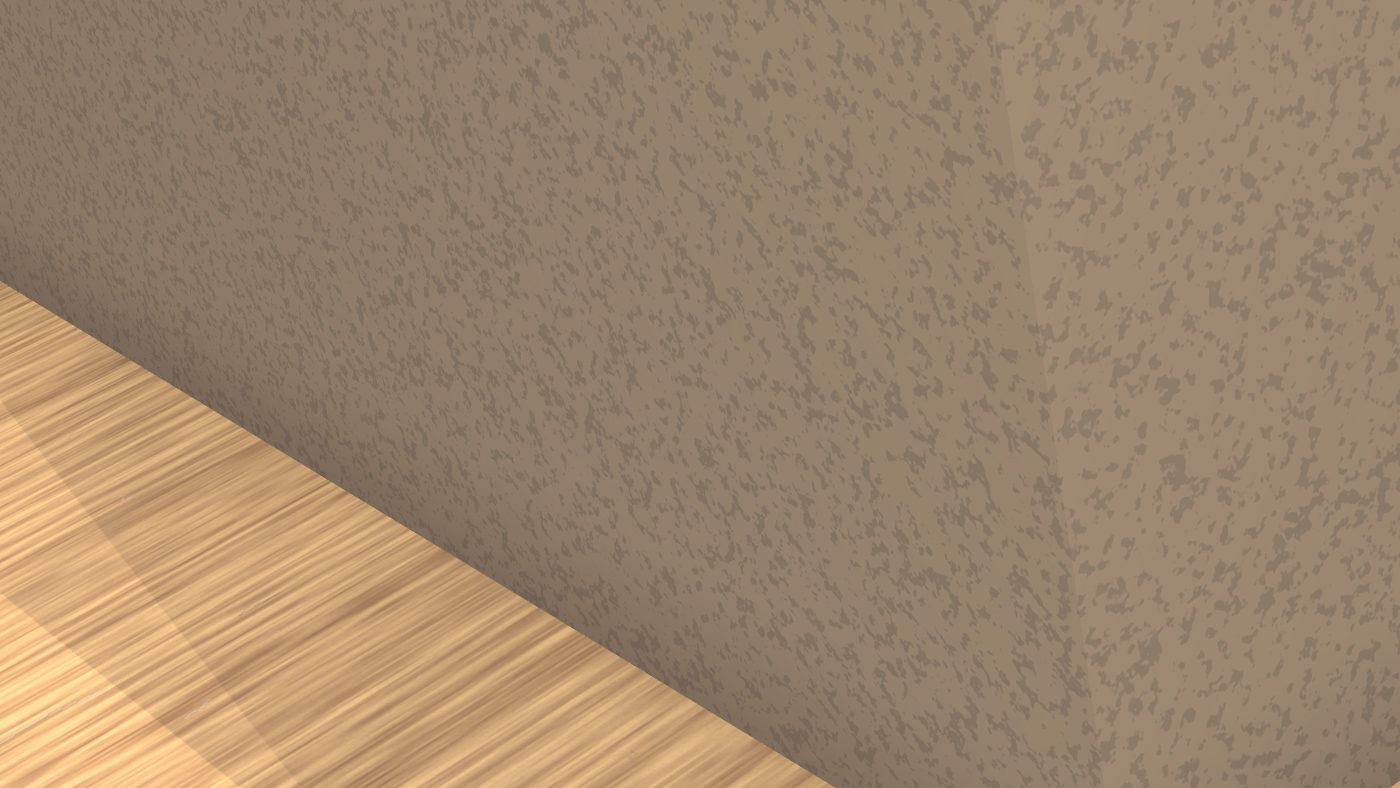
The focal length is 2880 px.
So which is further, point (272, 358) or point (537, 133)? Tell me briefly. Answer: Point (272, 358) is further.
how far away is point (665, 761) from the camera in this shot
Roughly is fine. Tell me briefly. Answer: Maybe 56 cm.
How far into the scene is point (976, 729), counting from the camera? Roughly is fine. Tell me briefly. Answer: I'd say 48 cm.
Point (148, 278) closer than point (587, 603)? Answer: No
Give me the range from the camera to point (690, 696). Roughly is fine. Tell me briefly. Answer: Looks like 57 cm.
Any idea how far point (148, 278) is from point (537, 133)? Roughly is fine. Tell me briefly. Answer: Approximately 23 cm.
Can you measure point (665, 761) to point (690, 696)? Roughly is fine. Tell me briefly. Answer: About 2 cm apart.
What's the 3D distance point (587, 603) to point (272, 358)? Roughly is fine. Tell me briefly. Answer: About 13 cm apart.
